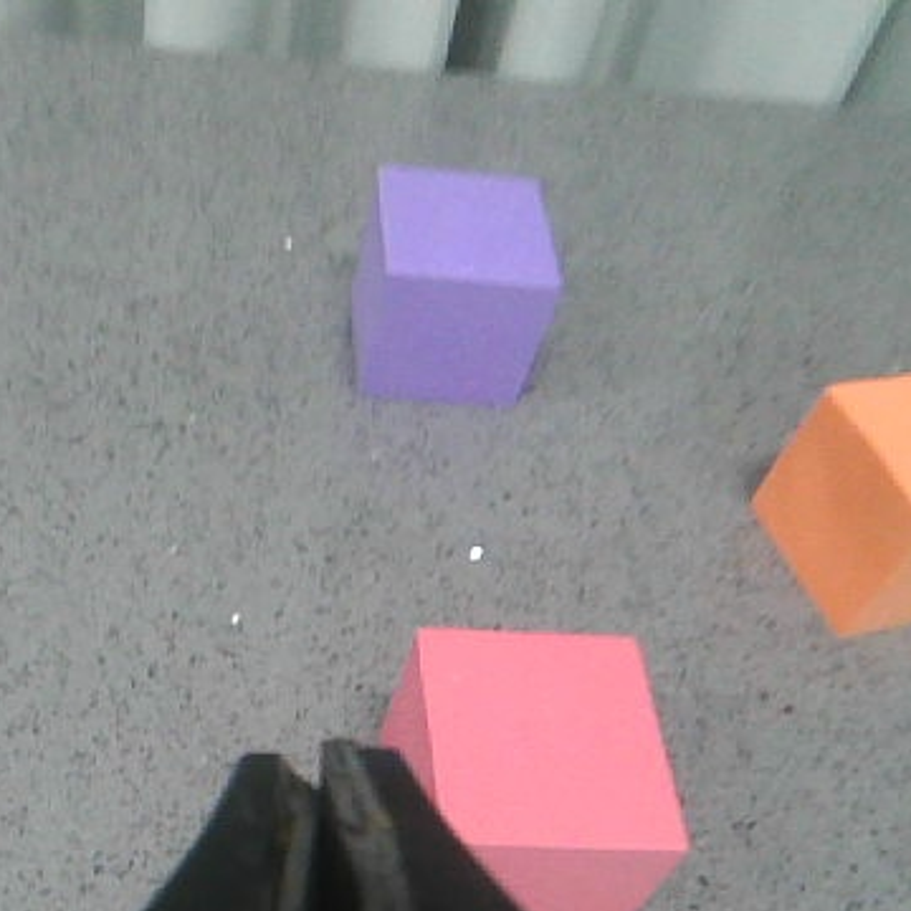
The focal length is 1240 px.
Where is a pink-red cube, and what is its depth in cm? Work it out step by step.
Position in the image: (527, 732)
Opposite edges: (460, 630), (661, 880)
Apparent size = sqrt((661 - 460)^2 + (880 - 630)^2) = 321 px
Actual size ≈ 7.8 cm
Distance from the camera = focal length * actual size / apparent size = 1240 * 7.8 / 321 = 30.1 cm
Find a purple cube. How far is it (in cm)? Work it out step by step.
Position in the image: (454, 297)
Opposite edges: (445, 401), (468, 174)
Apparent size = sqrt((468 - 445)^2 + (401 - 174)^2) = 228 px
Actual size ≈ 8.1 cm
Distance from the camera = focal length * actual size / apparent size = 1240 * 8.1 / 228 = 44.1 cm
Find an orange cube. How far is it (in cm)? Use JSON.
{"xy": [909, 494], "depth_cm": 37.6}
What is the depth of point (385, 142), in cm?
55.4
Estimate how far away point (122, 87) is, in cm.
55.4
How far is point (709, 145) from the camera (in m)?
0.587
